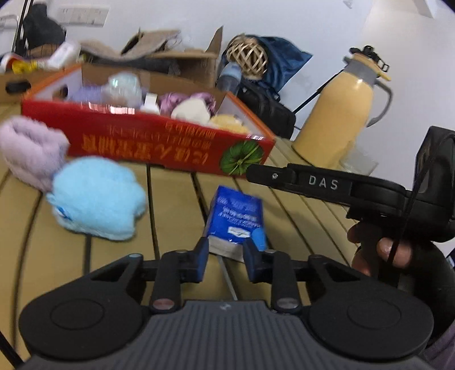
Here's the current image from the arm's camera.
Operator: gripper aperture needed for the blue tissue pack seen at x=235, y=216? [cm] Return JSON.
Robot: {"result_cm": 5.4}
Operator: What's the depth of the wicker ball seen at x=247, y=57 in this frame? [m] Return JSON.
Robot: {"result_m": 0.752}
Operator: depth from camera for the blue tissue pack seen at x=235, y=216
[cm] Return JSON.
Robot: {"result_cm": 19.3}
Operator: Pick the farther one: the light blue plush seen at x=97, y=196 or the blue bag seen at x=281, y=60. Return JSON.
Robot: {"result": "blue bag"}
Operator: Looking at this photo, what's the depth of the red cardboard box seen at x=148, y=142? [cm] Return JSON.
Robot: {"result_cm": 21.9}
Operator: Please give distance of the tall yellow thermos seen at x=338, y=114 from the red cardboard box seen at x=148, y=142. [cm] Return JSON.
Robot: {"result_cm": 40.5}
